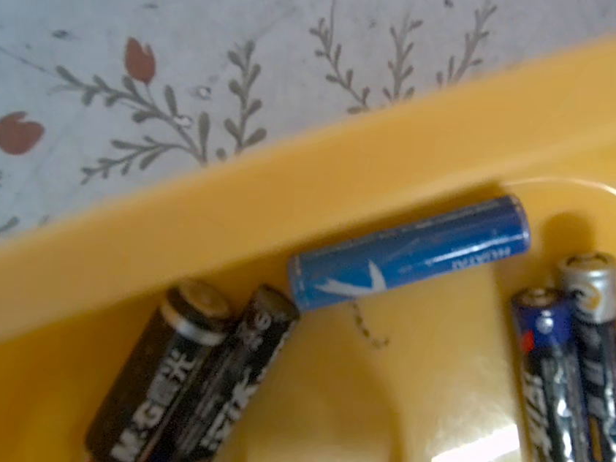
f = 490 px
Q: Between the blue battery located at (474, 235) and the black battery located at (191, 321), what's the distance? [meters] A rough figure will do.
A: 0.05 meters
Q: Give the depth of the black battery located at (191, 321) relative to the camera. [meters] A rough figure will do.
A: 0.09 meters
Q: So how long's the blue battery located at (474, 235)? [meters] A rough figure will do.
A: 0.04 meters
